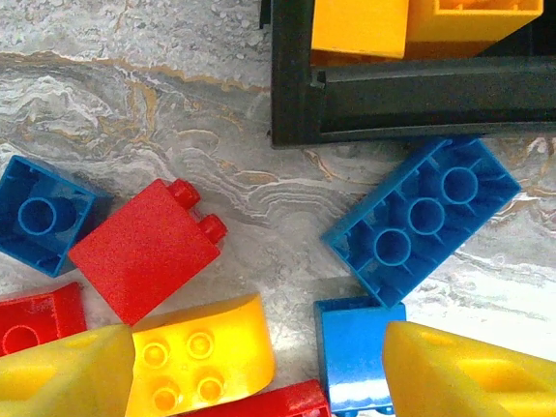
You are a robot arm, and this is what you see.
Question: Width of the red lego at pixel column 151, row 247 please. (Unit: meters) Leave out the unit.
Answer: 0.038

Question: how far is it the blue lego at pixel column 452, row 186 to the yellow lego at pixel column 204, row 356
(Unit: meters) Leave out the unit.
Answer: 0.107

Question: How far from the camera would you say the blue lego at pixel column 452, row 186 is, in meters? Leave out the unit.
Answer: 0.137

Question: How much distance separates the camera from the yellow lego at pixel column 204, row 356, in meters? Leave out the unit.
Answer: 0.130

